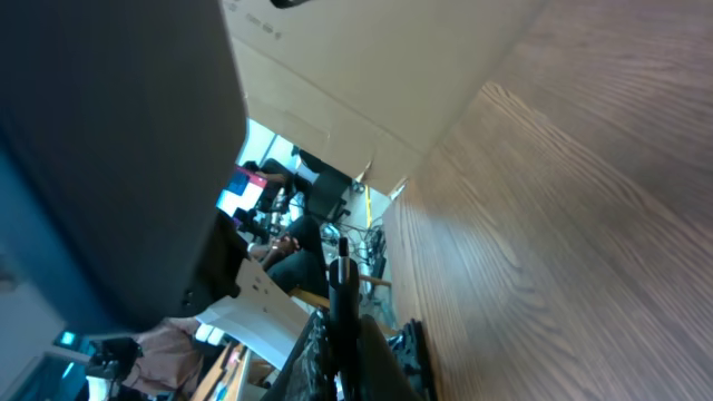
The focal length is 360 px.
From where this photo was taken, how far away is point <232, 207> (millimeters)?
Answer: 2324 mm
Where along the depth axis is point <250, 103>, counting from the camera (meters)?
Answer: 0.762 m
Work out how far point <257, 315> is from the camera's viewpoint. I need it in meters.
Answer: 0.345 m
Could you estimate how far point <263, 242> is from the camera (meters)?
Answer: 2.168 m
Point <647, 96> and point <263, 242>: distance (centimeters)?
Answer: 199.3 cm
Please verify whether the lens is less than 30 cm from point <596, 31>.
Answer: No
